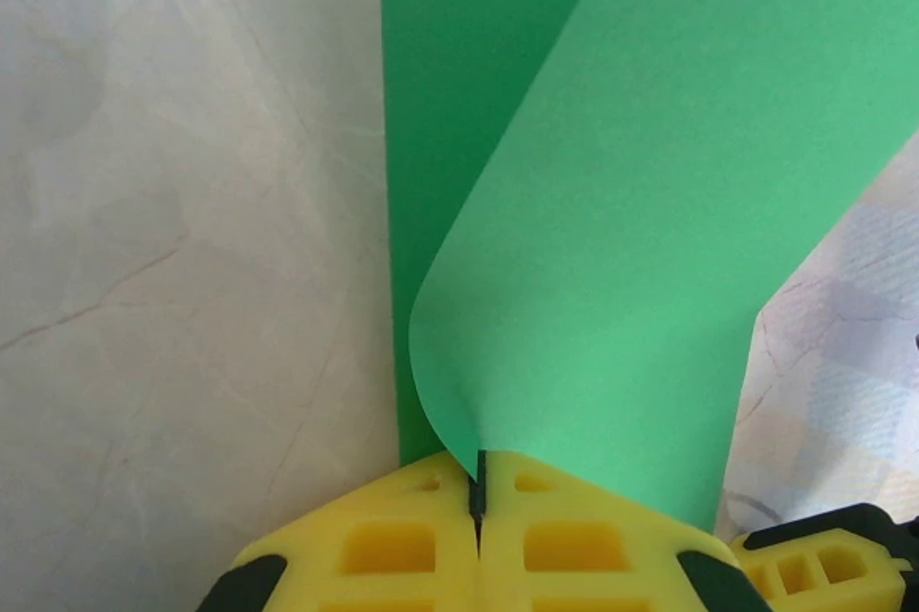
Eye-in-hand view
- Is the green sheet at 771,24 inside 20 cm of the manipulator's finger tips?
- Yes
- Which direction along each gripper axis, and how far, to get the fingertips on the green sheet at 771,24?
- 5.0 cm right / 6.1 cm up / 4.2 cm forward
